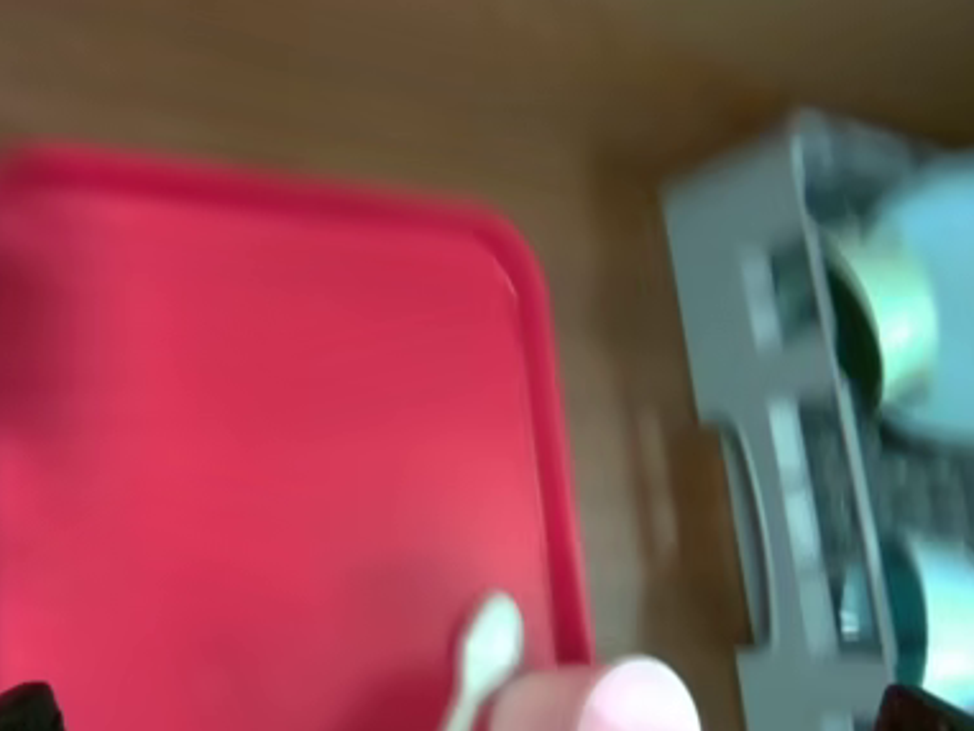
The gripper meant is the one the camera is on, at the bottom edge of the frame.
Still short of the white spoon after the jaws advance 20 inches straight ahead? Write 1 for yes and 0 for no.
0
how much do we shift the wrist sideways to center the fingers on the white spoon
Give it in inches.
right 0.3 inches
